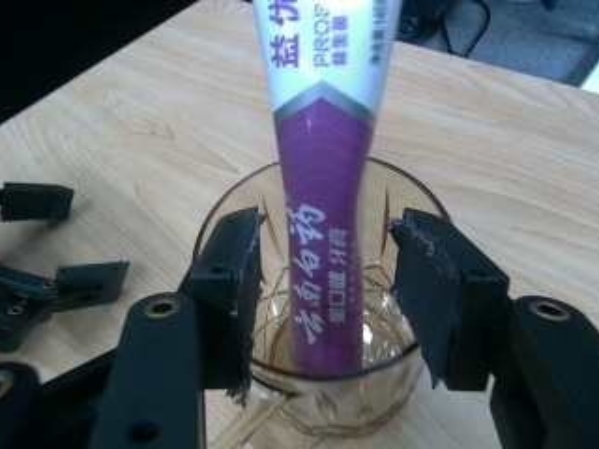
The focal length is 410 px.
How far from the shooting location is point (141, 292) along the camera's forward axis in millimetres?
235

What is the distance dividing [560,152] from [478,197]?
67mm

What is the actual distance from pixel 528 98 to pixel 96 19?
1.132 metres

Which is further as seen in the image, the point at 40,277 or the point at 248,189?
the point at 40,277

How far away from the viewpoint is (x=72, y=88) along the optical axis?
38.4cm

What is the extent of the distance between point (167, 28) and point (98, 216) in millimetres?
258

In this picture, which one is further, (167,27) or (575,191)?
(167,27)

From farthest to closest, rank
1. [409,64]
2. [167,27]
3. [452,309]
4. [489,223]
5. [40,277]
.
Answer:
[167,27] > [409,64] > [489,223] > [40,277] > [452,309]

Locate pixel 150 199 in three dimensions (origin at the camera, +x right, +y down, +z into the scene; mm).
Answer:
(-104, -18, 281)

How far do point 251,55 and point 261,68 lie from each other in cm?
2.6

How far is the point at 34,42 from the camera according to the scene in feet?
3.105

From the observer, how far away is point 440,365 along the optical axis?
79 mm

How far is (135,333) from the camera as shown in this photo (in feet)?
0.203

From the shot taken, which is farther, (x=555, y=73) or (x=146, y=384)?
(x=555, y=73)

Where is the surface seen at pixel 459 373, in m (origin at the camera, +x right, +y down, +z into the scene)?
(0.030, 0.028, 0.077)

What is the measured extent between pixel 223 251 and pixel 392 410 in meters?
0.128

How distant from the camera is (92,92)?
0.375 metres

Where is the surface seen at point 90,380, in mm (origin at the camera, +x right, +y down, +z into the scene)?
(-32, 24, 61)

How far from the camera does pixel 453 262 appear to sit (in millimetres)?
77

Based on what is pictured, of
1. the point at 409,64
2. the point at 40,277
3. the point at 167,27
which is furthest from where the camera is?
the point at 167,27

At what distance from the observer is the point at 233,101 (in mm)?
337

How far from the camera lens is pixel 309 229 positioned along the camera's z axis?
88mm

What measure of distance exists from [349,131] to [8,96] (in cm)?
115.0
